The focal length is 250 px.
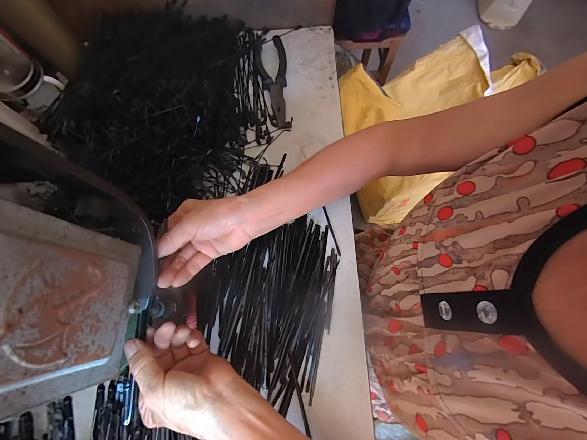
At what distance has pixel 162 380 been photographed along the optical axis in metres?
0.213

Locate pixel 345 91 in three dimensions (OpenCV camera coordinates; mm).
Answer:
(132, -328, 641)

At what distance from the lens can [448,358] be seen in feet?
0.650

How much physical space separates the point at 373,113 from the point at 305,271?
528 millimetres

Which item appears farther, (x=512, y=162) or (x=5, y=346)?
(x=512, y=162)

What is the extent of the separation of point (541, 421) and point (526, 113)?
205 millimetres

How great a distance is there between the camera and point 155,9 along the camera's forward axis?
44.2 cm

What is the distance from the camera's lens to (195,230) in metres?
0.254

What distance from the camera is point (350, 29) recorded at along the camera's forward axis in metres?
0.822

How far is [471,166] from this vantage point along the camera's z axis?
0.736 feet

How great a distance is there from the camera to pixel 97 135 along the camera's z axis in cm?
34.5

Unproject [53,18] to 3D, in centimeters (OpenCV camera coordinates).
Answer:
(-36.8, -30.9, 38.4)

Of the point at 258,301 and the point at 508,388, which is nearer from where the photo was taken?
the point at 508,388

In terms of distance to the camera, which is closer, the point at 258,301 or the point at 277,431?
the point at 277,431

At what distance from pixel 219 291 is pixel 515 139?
334 millimetres

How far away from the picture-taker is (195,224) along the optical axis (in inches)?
9.89

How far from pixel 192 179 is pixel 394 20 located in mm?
874

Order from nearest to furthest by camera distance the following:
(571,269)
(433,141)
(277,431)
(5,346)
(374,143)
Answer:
(5,346) → (571,269) → (277,431) → (433,141) → (374,143)

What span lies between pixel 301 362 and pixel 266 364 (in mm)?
41

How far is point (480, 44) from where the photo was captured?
2.496ft

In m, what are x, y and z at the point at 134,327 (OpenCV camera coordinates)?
(-0.160, 0.108, 0.252)

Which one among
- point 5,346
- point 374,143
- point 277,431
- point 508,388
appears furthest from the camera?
point 374,143

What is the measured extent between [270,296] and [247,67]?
38.9 cm
